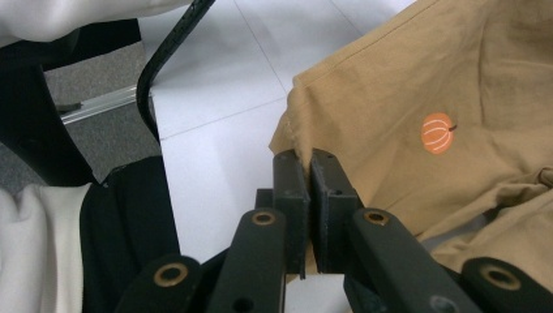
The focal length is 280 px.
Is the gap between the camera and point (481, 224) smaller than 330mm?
yes
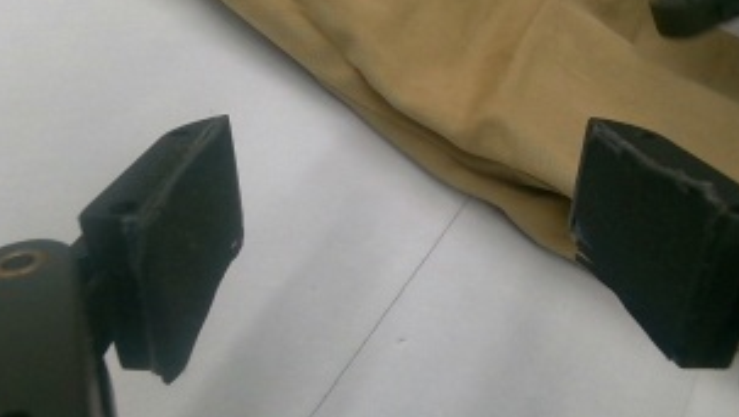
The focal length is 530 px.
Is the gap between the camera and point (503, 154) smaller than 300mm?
yes
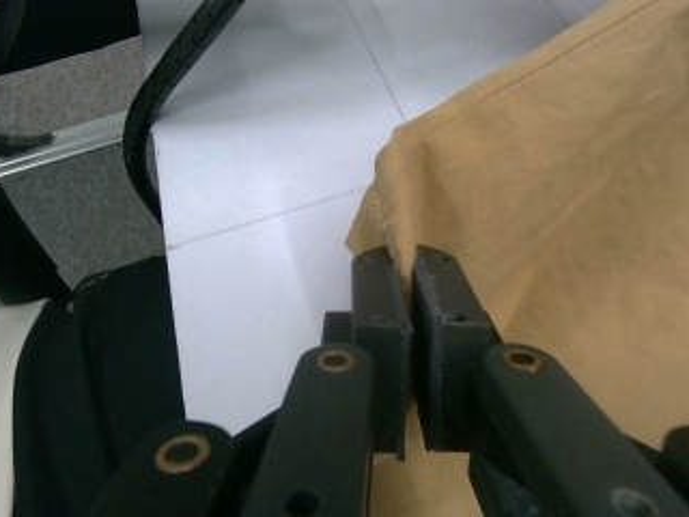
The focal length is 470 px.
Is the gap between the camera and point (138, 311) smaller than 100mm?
no
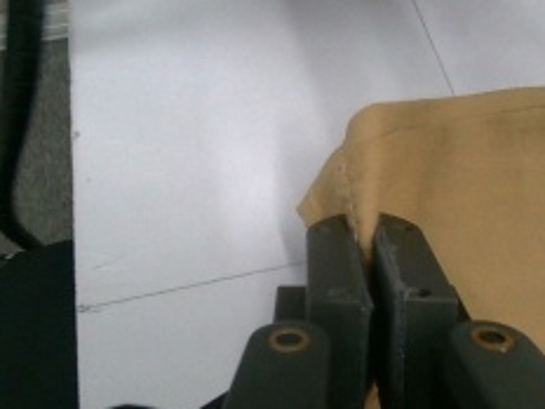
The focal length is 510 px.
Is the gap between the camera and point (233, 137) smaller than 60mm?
no
